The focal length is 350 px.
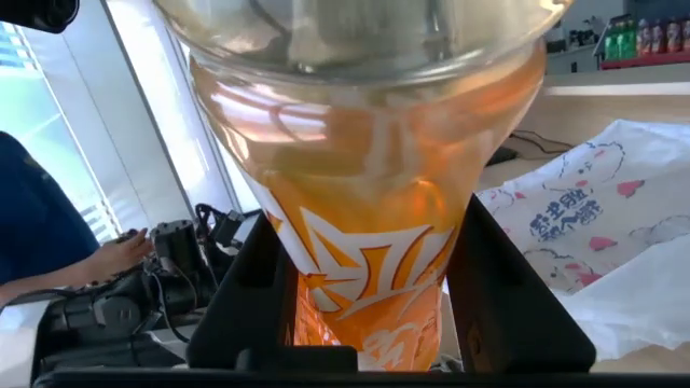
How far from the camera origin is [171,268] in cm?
45.9

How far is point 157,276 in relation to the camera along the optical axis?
1.493ft

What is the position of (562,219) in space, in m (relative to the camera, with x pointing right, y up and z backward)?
(0.294, -0.033, -0.474)

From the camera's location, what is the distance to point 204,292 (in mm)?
467

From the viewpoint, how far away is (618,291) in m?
0.245

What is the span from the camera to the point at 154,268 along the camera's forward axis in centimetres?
45.4

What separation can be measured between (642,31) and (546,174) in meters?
2.224

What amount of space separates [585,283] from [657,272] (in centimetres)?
13.5

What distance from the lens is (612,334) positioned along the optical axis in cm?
24.0

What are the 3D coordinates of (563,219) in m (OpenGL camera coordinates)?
(0.295, -0.033, -0.474)

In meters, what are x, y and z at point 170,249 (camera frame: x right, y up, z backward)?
(-0.226, -0.071, -0.457)

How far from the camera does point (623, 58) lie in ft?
6.640

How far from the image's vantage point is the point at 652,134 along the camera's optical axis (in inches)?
14.35

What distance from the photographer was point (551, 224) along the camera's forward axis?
475 millimetres
